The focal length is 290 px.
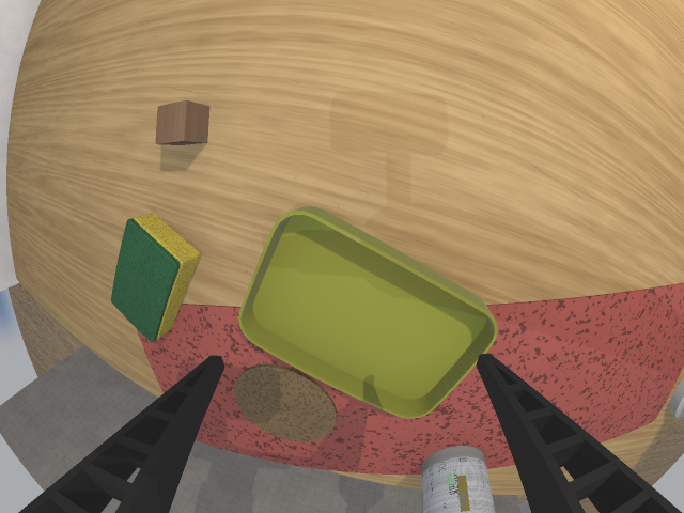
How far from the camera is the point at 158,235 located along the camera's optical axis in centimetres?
19.7

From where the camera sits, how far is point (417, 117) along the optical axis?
16.5 cm

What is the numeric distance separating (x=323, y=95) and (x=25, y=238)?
562 mm

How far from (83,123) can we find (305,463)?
18.13 inches

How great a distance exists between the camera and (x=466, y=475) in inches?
7.73

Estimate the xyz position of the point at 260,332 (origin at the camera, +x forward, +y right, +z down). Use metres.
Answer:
(0.215, -0.063, 0.059)

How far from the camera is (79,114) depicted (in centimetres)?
20.7

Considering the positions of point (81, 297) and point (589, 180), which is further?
point (81, 297)

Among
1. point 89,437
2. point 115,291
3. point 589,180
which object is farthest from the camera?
point 89,437

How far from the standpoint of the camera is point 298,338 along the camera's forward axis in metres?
0.219

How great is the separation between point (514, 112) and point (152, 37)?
30.6 cm

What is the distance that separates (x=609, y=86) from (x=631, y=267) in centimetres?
14.8

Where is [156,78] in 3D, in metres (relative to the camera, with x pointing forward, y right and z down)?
(0.184, -0.161, -0.154)

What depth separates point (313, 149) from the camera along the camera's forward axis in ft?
0.599

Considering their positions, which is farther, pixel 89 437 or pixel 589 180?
pixel 89 437

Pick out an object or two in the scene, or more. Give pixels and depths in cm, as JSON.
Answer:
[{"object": "sponge", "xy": [152, 275], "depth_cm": 19.4}, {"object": "coaster", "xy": [285, 403], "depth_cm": 24.3}, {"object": "cube", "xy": [182, 123], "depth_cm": 16.3}, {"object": "tray", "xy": [362, 314], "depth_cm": 20.4}]

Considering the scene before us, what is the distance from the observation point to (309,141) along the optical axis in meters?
0.182

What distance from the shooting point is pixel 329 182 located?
0.614 feet
